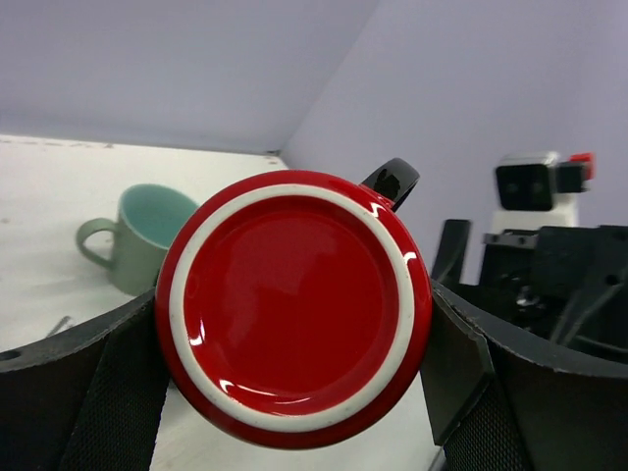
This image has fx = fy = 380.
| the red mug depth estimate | 112 mm |
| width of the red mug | 79 mm |
